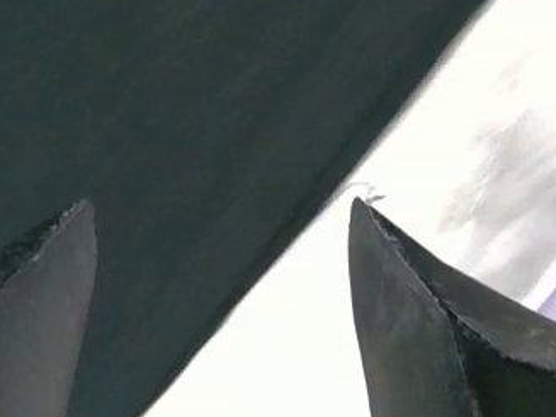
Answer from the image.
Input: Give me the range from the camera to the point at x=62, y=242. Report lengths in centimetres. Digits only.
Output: 12.2
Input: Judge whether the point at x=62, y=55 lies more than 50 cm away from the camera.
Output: nope
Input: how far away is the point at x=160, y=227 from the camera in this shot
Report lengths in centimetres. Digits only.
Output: 27.6
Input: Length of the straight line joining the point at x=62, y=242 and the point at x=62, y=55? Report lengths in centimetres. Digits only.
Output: 15.1
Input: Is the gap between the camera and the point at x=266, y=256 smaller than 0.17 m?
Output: nope
